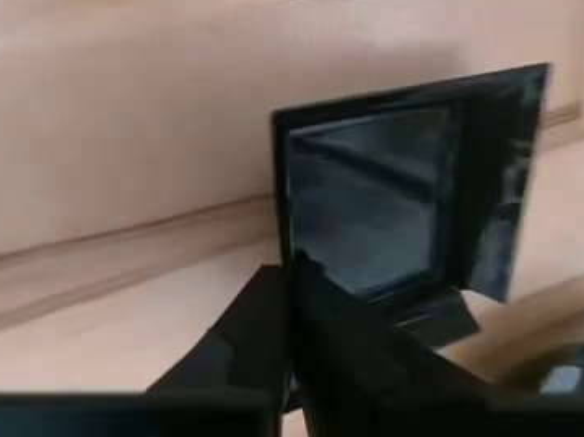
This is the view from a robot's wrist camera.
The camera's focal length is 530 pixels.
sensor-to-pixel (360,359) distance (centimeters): 6.8
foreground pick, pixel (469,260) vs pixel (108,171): pixel (108,171)
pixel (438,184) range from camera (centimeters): 12.7
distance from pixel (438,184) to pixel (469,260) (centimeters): 2.2
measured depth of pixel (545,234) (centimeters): 14.6
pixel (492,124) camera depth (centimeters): 12.1
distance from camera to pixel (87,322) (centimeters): 10.9
